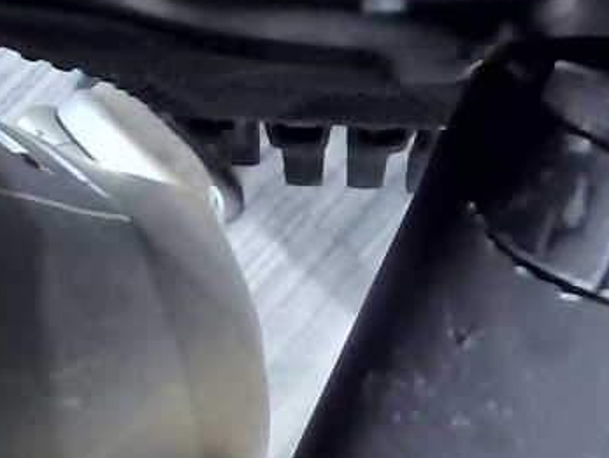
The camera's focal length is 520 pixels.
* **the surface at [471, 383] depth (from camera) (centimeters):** 5.5
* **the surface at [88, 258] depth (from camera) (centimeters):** 10.5
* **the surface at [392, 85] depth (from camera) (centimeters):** 6.2
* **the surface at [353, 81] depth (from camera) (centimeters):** 6.2
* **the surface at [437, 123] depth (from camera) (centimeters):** 8.2
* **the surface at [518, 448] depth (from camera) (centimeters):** 5.3
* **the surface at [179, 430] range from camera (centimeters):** 10.2
